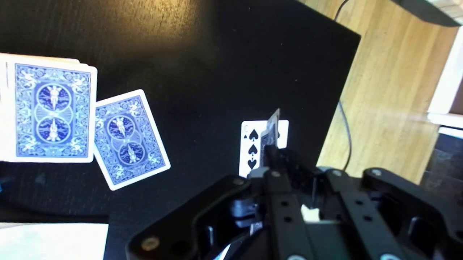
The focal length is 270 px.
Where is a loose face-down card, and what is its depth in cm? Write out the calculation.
Pixel: (130, 141)
Edges: (109, 98), (139, 180)
Size in pixels = sqrt((139 - 109)**2 + (180 - 98)**2) = 87 px
Actual size ~ 8.9 cm
Depth = focal length * actual size / size in pixels = 270 * 8.9 / 87 = 27.6 cm
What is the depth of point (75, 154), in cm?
24.6
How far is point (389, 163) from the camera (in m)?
1.60
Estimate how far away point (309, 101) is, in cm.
33.9
